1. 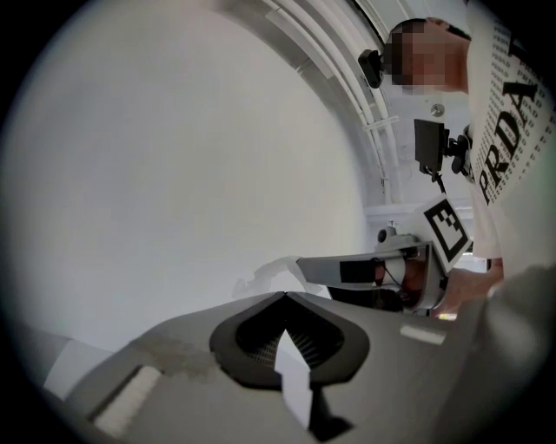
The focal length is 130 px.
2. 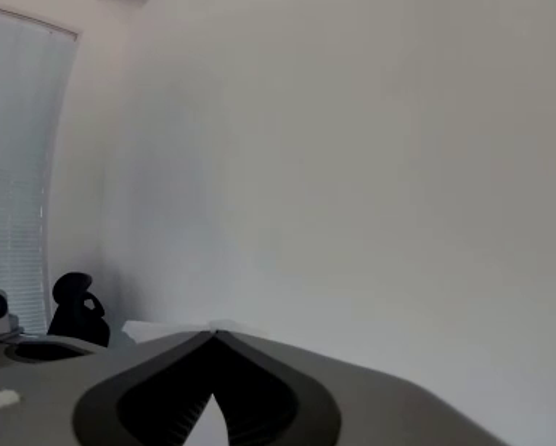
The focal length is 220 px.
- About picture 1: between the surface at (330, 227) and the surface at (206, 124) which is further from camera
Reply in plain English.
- The surface at (330, 227) is deeper.
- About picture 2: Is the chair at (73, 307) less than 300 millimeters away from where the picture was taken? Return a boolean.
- false
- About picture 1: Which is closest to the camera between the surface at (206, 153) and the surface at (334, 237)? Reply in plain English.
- The surface at (206, 153) is in front.
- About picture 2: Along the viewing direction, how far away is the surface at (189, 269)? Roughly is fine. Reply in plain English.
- It's 594 millimeters away.
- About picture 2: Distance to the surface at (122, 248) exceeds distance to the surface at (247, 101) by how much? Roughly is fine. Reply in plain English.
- The gap is 273 millimeters.
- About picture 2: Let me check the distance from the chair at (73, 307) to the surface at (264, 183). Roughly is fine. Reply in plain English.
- It's about 796 millimeters.
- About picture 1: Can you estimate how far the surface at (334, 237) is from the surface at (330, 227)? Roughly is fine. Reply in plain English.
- It's about 110 millimeters.
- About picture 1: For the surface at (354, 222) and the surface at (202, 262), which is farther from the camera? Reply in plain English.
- The surface at (354, 222) is farther.
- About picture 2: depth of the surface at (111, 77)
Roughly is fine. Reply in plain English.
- Somewhere near 939 millimeters.
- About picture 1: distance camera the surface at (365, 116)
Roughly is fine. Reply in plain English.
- It's 1057 millimeters away.
